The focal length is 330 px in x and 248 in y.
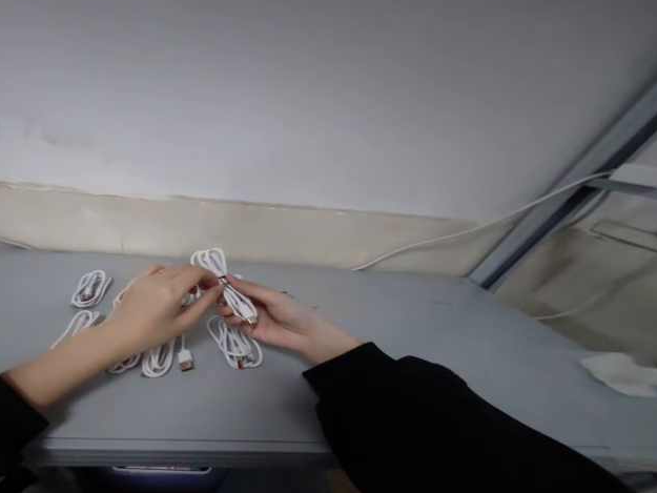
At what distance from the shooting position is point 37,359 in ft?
0.566

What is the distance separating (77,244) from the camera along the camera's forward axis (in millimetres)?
453

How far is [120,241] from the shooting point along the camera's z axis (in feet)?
1.564

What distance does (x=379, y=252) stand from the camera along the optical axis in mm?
663

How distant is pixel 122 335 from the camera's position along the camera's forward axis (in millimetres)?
208

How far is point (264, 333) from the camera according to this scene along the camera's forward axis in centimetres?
31.9

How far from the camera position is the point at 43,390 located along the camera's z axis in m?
0.159

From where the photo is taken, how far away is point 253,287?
308 millimetres

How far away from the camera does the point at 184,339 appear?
0.314 metres

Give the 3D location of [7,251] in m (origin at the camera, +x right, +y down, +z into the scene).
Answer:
(-0.491, -0.008, 0.396)
